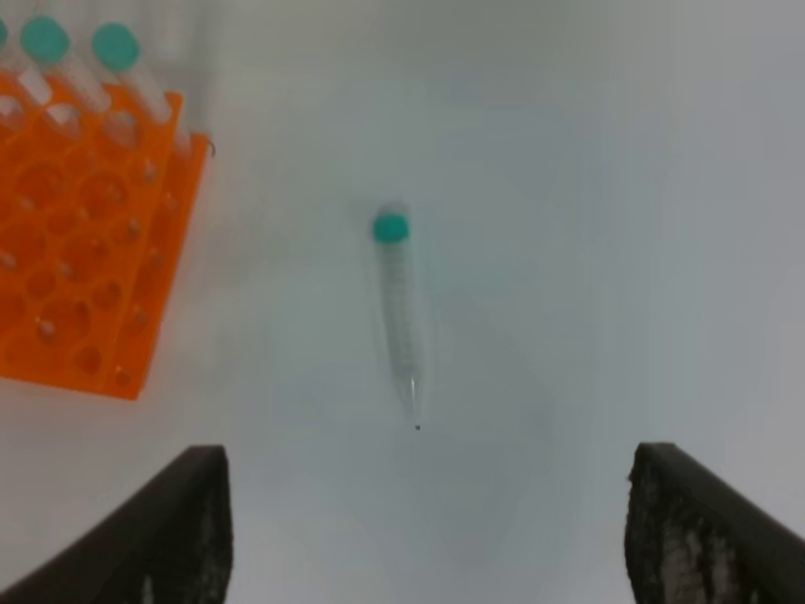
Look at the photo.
In a left-right mirrored copy of this photo, which side shows the test tube at 116,47, left or right?
right
If you pull the orange rack at 96,210 toward the centre of the photo, on which side of it are you, right or left?
right
Is the left half of the image free of the test tube at 116,47?
no
